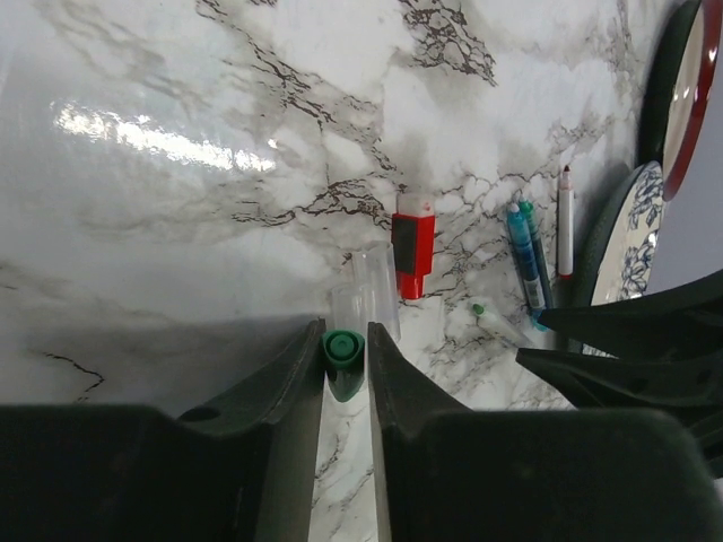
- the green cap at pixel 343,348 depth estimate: 13.6 cm.
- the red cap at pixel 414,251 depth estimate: 16.5 cm.
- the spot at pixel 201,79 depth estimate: 10.4 cm.
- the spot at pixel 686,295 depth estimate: 20.4 cm.
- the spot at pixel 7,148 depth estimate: 8.1 cm.
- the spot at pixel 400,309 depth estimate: 18.7 cm.
